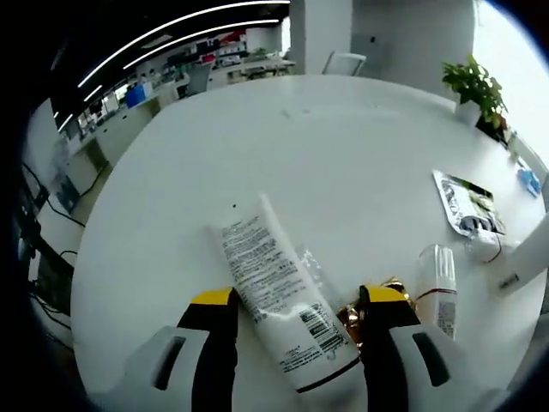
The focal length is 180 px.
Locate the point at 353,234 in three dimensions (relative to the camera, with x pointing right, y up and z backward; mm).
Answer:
(53, -20, -151)

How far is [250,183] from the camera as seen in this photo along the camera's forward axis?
0.196m

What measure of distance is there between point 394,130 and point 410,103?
0.377 metres

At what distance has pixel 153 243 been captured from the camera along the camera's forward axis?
0.147 m

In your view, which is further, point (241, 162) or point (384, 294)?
point (241, 162)

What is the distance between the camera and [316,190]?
7.29 inches

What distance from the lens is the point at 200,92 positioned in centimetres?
124.4

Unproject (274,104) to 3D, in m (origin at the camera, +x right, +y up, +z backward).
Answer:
(-0.045, 0.252, -0.374)

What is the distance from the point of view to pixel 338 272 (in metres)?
0.131

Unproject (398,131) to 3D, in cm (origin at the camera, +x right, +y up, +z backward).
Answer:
(20.4, 15.4, -28.6)

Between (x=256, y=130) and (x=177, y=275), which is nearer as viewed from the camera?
(x=177, y=275)

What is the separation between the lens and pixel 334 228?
15.6 cm

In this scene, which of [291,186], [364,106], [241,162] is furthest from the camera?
[364,106]

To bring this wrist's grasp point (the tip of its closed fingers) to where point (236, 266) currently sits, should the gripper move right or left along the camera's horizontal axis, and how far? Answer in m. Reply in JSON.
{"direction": "left", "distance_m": 0.035}

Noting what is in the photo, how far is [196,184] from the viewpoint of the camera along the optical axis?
0.201 meters

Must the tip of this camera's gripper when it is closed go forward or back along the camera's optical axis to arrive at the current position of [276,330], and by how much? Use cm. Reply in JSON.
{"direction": "back", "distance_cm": 4.2}

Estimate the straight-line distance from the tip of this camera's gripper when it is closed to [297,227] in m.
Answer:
0.050

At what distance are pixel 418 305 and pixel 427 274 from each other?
0.091 feet

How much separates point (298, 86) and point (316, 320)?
64.2 centimetres

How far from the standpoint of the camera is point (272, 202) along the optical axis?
0.178 meters

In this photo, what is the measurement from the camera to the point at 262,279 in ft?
0.338

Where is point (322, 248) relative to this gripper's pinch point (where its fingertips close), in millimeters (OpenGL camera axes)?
(26, 20, -20)

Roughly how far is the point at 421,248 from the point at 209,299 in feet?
0.575

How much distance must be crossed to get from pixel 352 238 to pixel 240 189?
0.125m

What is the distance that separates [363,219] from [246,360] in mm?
153

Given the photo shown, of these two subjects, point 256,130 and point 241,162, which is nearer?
point 241,162

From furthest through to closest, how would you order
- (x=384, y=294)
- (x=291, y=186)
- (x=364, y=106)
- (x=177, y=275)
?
1. (x=364, y=106)
2. (x=291, y=186)
3. (x=177, y=275)
4. (x=384, y=294)
